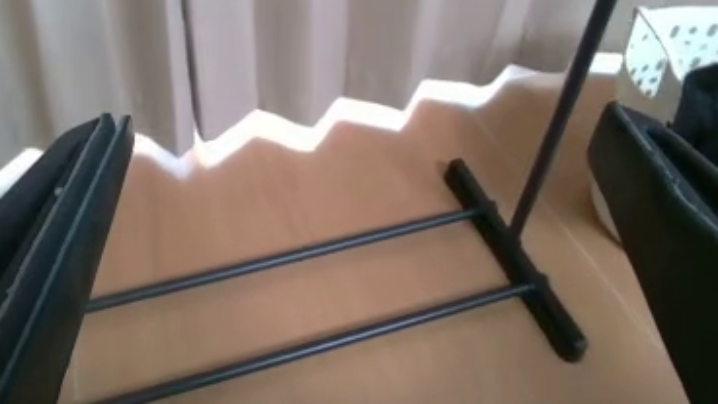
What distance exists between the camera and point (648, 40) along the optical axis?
97.9 centimetres

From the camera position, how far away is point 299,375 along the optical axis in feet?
3.00

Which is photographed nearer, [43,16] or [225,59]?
[43,16]

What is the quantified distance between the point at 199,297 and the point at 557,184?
68.7cm

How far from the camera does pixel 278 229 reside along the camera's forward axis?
1.09 m

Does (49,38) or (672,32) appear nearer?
(49,38)

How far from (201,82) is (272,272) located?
33.4cm

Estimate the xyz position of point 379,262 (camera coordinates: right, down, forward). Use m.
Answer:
(0.031, 0.097, 1.063)

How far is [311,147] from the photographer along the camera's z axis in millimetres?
1230

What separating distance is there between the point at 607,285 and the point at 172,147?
771mm

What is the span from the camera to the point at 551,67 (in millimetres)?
1406

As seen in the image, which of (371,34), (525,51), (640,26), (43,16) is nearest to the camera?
(43,16)

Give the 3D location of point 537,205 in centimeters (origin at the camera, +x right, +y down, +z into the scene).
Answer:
(32.0, 0.4, 117.9)

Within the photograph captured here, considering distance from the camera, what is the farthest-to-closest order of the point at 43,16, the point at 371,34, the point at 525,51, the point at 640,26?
the point at 525,51
the point at 371,34
the point at 640,26
the point at 43,16

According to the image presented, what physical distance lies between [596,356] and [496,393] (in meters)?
0.17

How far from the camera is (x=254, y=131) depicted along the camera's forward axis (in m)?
1.23

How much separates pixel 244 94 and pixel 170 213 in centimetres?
25.4

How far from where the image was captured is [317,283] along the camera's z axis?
102.1 cm

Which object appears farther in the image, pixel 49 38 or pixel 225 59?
pixel 225 59

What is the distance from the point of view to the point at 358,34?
117.4 cm

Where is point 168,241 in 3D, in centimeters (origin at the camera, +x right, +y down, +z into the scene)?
(-31.9, 6.4, 104.8)

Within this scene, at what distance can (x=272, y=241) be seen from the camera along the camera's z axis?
1.07 metres

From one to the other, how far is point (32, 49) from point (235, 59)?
327mm
